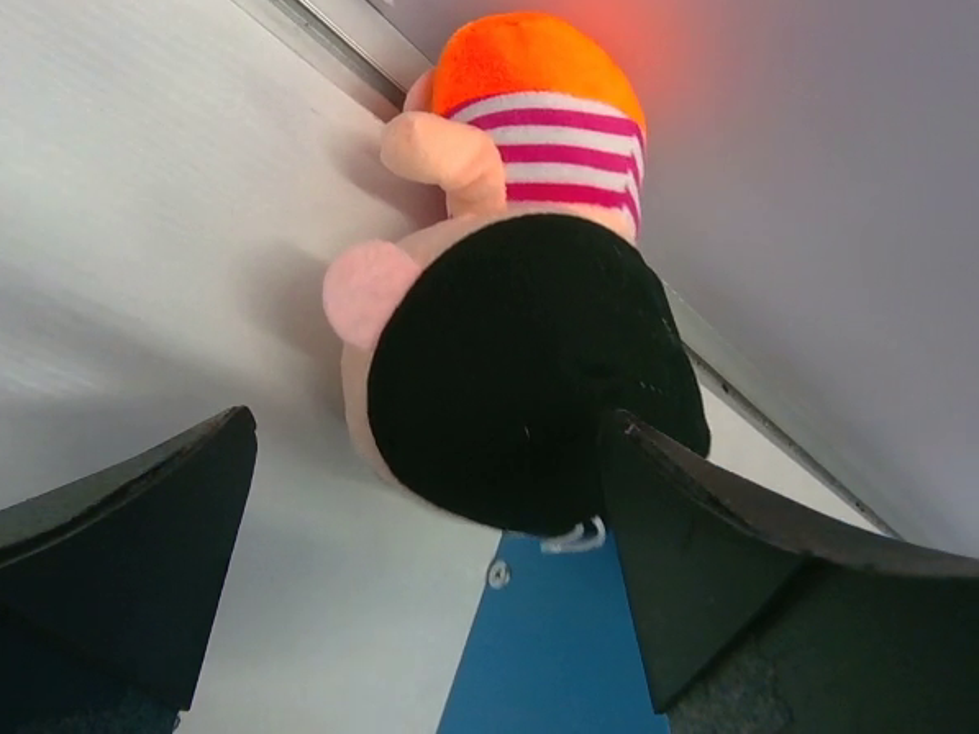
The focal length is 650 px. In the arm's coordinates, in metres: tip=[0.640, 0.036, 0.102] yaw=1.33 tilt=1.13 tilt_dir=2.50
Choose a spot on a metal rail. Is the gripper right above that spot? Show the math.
Metal rail: pixel (307, 30)
Where the gripper would land: (384, 420)
Error right in the picture ~ 0.002 m
Error up in the picture ~ 0.134 m
Picture right, in the arm's axes = (cos(yaw), sin(yaw)) = (cos(1.33), sin(1.33)) = (0.238, 0.971)
Picture up, in the arm's axes = (-sin(yaw), cos(yaw)) = (-0.971, 0.238)
Move = error right * picture right + error up * picture up = 0.002 * (0.238, 0.971) + 0.134 * (-0.971, 0.238) = (-0.130, 0.034) m
Target = tip + move = (0.640, 0.036) + (-0.130, 0.034) = (0.510, 0.070) m
Length of the move = sqrt((-0.130)**2 + 0.034**2) = 0.134 m
Lined up (within 0.02 m)? 0.134 >= 0.02, so no
